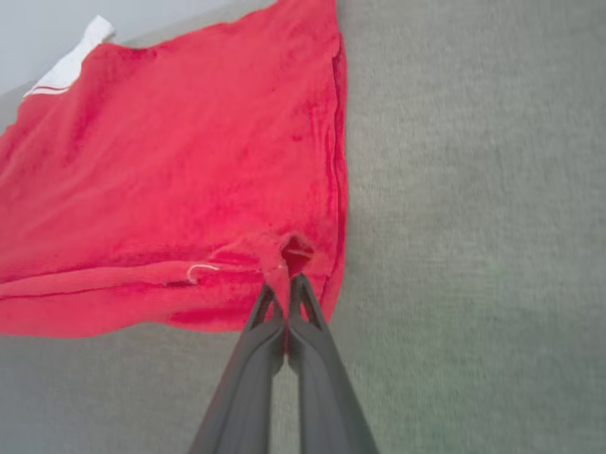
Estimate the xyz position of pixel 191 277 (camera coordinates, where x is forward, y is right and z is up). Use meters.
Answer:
(0.179, -0.066, -0.030)

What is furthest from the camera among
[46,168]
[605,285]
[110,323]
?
[46,168]

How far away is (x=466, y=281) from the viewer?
151 mm

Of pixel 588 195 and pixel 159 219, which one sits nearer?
pixel 588 195

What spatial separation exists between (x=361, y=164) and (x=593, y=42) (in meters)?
0.141

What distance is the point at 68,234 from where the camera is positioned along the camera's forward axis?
239 millimetres

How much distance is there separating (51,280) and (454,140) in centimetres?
28.9

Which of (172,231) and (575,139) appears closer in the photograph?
(575,139)

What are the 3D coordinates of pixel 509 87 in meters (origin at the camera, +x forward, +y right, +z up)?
(0.174, 0.114, 0.077)

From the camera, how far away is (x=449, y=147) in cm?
17.3

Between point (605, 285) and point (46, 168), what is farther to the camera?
point (46, 168)

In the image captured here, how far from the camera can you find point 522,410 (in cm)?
13.2

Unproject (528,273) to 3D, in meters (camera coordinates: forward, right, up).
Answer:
(0.144, 0.102, -0.021)

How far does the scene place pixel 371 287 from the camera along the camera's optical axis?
165 millimetres

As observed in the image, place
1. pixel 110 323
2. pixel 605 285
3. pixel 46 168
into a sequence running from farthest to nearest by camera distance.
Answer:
pixel 46 168
pixel 110 323
pixel 605 285

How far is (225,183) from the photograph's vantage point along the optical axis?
207 mm

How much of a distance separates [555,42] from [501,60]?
30 mm

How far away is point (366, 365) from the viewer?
0.510 feet

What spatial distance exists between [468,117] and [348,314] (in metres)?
0.127

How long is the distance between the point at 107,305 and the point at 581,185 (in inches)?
11.04

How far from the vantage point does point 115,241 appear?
0.222m

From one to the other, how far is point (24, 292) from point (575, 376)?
0.341 meters

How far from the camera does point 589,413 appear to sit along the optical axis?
0.407 feet
